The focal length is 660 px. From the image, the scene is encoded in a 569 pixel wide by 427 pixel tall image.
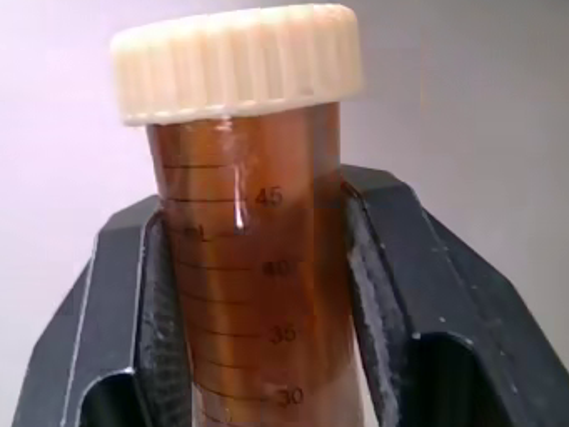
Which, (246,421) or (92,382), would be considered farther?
(246,421)

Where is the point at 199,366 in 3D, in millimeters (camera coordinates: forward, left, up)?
(89, 12, -21)

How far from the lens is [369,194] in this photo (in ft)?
0.280

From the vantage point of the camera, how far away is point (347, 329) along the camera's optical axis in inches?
3.60

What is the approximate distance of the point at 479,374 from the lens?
6.4 centimetres

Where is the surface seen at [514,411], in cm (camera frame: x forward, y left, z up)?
(6.0, -2.0, -1.7)

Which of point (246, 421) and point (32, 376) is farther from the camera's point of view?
point (246, 421)

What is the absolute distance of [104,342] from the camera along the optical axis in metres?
0.065

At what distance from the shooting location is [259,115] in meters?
0.077

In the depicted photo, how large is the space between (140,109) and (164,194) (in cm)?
1.2

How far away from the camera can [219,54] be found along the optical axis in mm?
74

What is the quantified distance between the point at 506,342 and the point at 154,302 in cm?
3.6

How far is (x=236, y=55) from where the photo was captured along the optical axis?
7.5 centimetres

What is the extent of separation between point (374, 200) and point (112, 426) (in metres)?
0.041

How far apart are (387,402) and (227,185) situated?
0.030m

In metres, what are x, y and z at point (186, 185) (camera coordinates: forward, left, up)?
(0.081, 0.012, 0.003)

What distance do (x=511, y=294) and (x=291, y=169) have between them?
0.091 feet

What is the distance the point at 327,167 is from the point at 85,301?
0.034m

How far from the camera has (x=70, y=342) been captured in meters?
0.066

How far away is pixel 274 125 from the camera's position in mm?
78
